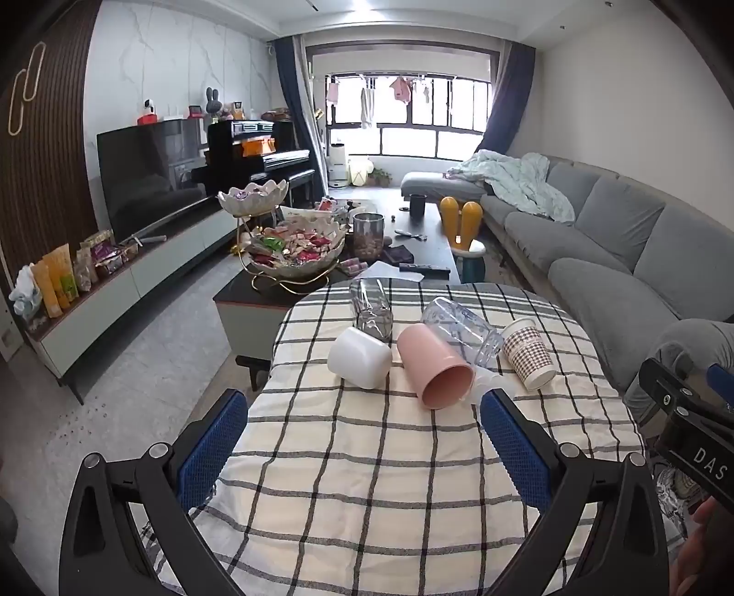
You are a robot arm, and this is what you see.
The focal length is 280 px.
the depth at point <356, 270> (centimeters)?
83.1 centimeters

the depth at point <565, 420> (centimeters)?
30.2 centimeters

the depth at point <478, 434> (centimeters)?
30.4 centimeters

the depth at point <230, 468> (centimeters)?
26.0 centimeters

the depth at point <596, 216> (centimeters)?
131.6 centimeters

